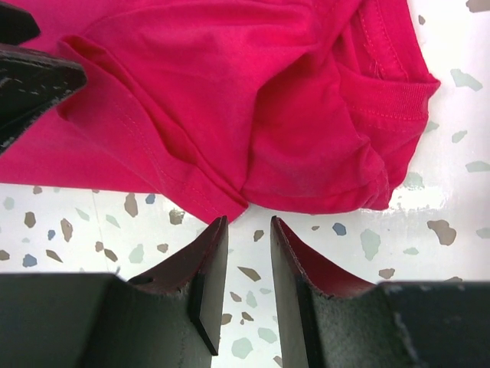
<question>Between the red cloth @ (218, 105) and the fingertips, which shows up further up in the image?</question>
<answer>the red cloth @ (218, 105)</answer>
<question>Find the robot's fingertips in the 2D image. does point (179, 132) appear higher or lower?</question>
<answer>higher</answer>
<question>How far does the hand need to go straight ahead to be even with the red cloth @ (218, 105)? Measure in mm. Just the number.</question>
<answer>66</answer>
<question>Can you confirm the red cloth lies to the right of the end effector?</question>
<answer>no</answer>
